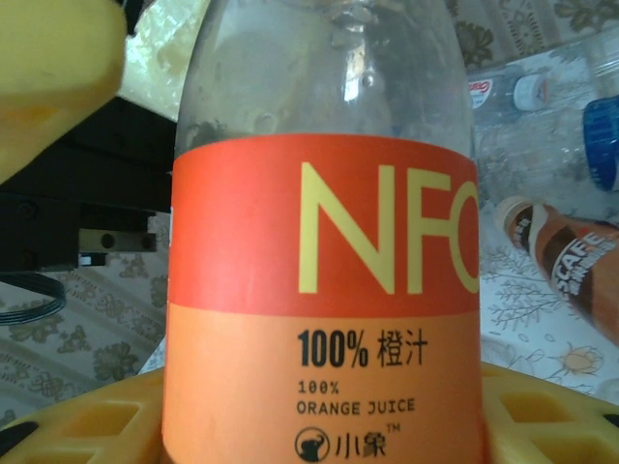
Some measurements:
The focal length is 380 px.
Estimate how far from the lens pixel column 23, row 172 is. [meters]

0.114 m

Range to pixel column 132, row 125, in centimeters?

15.5 cm

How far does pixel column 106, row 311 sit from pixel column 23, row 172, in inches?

22.5 in

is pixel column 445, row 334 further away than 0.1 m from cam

no

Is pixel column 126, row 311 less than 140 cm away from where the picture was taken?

yes

